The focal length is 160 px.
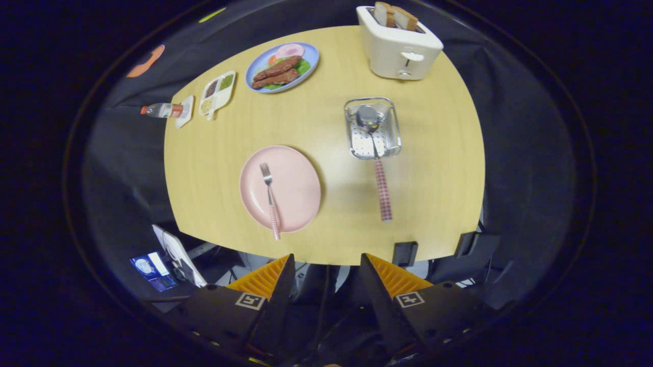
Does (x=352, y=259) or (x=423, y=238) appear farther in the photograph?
(x=352, y=259)

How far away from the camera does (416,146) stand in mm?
284

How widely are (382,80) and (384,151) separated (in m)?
0.192

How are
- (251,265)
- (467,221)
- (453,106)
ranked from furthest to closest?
(251,265), (467,221), (453,106)

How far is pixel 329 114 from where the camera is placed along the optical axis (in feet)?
1.014

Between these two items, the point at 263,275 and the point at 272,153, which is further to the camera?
the point at 272,153

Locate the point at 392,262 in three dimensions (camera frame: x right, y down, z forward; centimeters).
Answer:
(14.5, 20.4, 32.7)

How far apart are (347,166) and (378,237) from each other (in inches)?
7.32

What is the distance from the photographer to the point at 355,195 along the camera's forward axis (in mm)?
325

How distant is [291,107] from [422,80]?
315 millimetres

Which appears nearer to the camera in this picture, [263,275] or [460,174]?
[263,275]

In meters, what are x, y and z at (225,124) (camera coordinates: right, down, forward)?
(-0.295, -0.199, 0.357)

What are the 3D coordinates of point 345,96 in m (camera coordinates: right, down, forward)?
(0.031, -0.217, 0.295)

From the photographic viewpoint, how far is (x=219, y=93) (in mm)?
324

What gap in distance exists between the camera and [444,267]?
0.558 meters

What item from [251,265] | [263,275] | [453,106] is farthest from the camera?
[251,265]

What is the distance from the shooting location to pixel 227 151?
1.212ft

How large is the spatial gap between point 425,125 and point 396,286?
32.7cm

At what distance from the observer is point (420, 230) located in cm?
31.1

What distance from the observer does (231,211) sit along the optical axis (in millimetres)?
400

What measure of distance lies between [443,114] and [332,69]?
27.6 centimetres

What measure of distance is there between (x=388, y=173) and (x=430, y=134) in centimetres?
13.2

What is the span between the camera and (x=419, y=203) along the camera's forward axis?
11.90 inches
